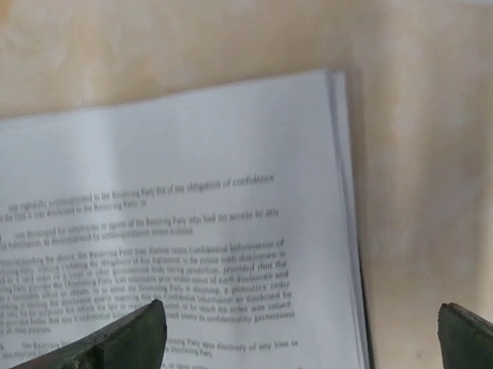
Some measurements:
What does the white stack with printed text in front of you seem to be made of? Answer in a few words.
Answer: Sheets of paper
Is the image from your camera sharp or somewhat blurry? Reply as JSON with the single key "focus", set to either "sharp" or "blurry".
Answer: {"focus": "blurry"}
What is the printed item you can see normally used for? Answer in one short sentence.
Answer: It is normally used for recording written information so that people can read it.
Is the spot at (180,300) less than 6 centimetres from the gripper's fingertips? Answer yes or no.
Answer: No.
